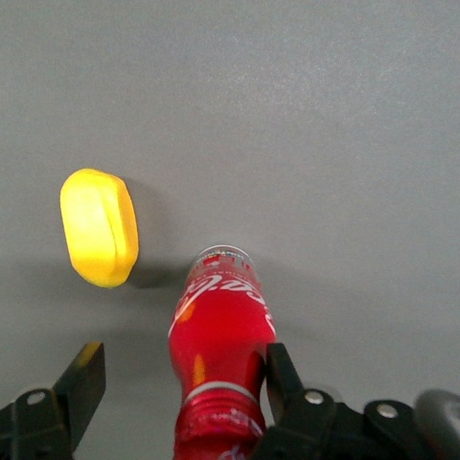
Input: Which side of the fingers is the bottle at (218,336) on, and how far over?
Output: Just about 1.6 centimetres to the right.
